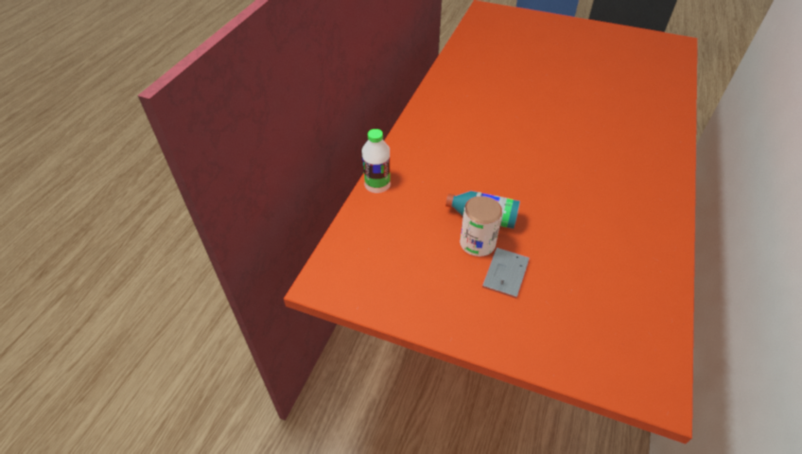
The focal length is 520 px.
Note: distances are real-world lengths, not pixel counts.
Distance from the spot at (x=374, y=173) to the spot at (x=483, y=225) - 29 cm
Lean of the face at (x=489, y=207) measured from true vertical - 90°
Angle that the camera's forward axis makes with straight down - 42°
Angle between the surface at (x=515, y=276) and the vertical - 90°
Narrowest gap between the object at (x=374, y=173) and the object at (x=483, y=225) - 22 cm
